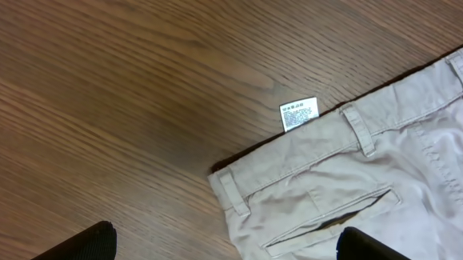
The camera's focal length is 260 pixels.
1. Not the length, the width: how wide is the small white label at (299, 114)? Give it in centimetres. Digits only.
2.3
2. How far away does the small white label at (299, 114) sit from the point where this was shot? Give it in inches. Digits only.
10.2
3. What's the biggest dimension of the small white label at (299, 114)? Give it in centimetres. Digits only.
3.7
